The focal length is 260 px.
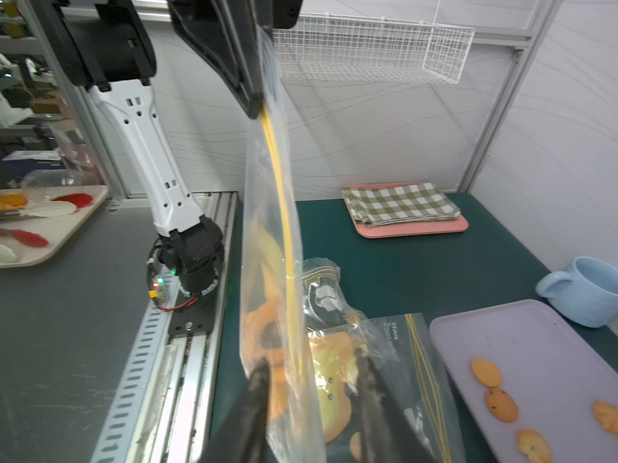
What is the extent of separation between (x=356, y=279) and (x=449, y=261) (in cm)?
23.5

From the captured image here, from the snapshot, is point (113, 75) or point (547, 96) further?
point (547, 96)

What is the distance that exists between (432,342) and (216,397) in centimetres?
35.8

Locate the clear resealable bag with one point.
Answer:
(267, 224)

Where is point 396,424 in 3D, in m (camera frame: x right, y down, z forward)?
(0.022, 0.045, 0.066)

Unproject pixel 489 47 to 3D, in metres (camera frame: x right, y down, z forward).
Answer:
(0.456, -0.435, 0.643)

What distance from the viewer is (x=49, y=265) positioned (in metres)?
0.532

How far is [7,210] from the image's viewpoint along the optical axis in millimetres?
590

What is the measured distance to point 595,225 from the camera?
21.30 inches

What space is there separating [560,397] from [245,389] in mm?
551

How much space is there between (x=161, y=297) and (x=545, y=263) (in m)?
0.875

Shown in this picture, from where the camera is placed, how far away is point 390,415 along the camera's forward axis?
69 mm

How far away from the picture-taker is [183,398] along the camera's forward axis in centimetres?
37.5

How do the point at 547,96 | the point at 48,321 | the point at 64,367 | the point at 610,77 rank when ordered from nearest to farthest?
the point at 64,367 < the point at 48,321 < the point at 610,77 < the point at 547,96

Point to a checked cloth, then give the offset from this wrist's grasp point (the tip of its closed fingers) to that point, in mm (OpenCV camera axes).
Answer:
(400,205), offset (263, -121, 653)

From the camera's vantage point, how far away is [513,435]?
362 millimetres

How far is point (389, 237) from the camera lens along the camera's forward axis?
65.9cm

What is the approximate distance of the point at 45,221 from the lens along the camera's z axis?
60.6 centimetres

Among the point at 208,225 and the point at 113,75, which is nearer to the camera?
the point at 113,75

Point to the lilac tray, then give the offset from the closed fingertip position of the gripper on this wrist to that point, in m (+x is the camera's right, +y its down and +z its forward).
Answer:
[512,333], offset (0.372, 0.125, 0.383)
